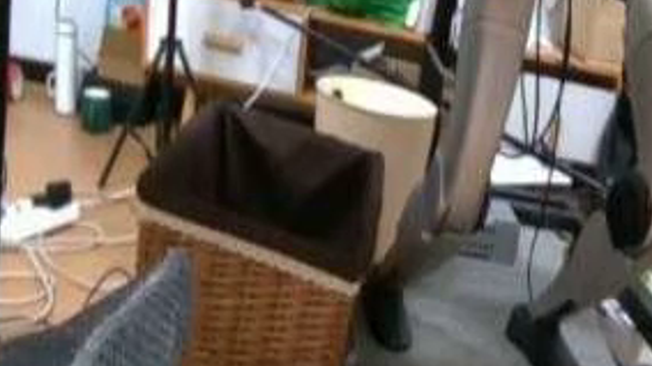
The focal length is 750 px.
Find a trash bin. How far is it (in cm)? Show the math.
Location: (279, 256)
Edge pixels: (140, 233), (357, 286)
Size in pixels = √((357 − 140)² + (286 − 233)²) = 223 px
Actual size ≈ 29.4 cm
Depth = focal length × actual size / size in pixels = 750 × 29.4 / 223 = 98.9 cm
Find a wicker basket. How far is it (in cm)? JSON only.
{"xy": [273, 318], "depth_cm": 103.5}
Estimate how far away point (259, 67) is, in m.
2.323
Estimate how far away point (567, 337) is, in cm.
148.5
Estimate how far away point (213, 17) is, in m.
2.276
